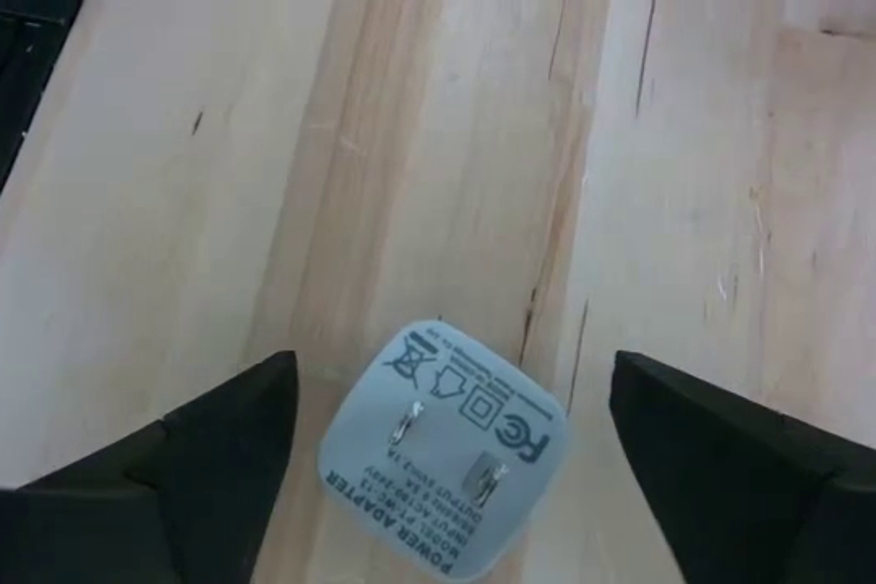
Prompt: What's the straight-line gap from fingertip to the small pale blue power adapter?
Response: 1.2 inches.

